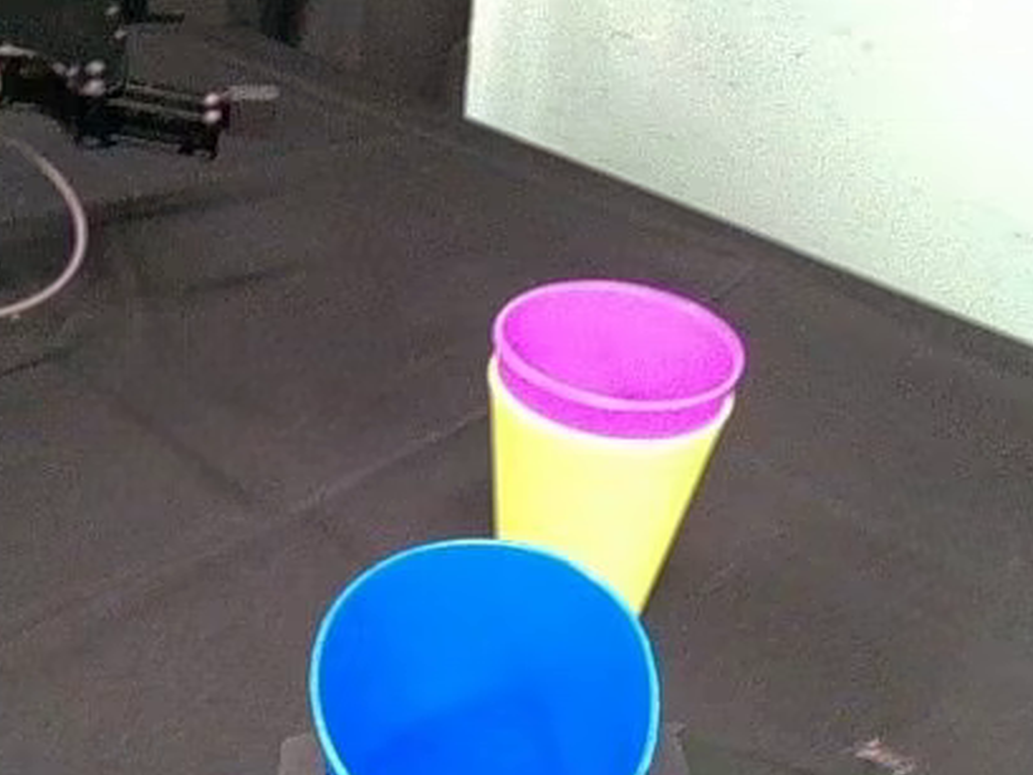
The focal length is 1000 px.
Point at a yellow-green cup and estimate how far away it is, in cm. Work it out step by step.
Pixel: (597, 508)
Endpoints: (488, 381), (703, 475)
Size in pixels = √((703 - 488)² + (475 - 381)²) = 235 px
Actual size ≈ 6.1 cm
Distance from the camera = focal length × actual size / size in pixels = 1000 × 6.1 / 235 = 26.0 cm
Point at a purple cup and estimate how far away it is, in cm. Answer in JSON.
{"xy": [620, 359], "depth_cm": 28.9}
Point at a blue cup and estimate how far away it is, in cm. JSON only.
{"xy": [483, 756], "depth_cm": 20.2}
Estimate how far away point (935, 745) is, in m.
0.274
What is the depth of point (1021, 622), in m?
0.314
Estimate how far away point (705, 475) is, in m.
0.368
